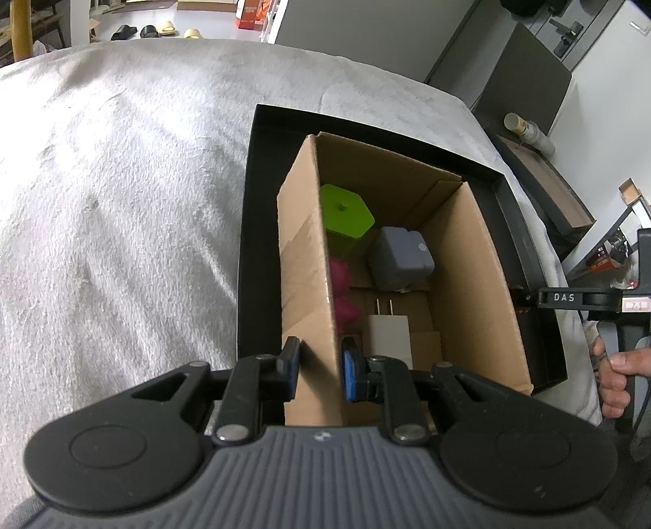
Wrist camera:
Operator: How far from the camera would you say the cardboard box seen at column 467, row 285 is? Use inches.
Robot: Approximately 9.3 in.
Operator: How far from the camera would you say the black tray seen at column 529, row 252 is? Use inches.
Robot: Approximately 15.0 in.
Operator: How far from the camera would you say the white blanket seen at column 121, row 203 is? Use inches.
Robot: Approximately 9.1 in.
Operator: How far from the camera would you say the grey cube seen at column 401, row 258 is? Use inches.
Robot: Approximately 9.1 in.
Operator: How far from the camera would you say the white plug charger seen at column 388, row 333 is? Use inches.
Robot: Approximately 8.7 in.
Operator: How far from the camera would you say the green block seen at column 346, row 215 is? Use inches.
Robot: Approximately 9.0 in.
